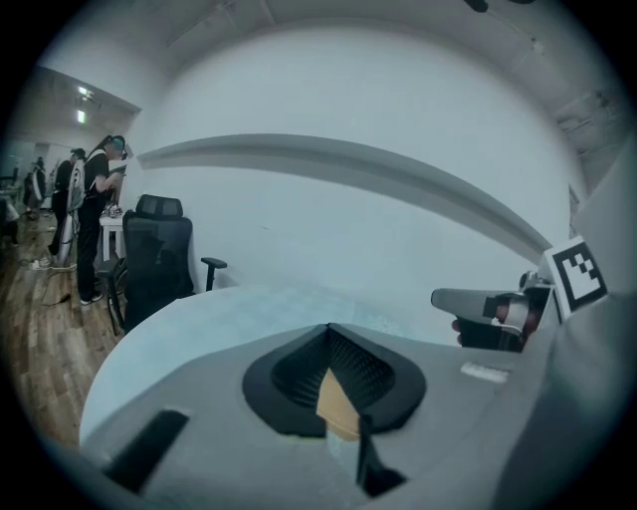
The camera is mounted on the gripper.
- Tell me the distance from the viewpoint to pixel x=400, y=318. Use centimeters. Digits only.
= 79.9
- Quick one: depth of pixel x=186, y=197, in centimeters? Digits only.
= 95.7
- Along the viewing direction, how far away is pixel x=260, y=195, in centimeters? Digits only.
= 85.1
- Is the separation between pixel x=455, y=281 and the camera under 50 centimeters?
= No.
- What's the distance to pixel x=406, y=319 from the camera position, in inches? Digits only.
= 31.3
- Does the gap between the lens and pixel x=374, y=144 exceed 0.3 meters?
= Yes.
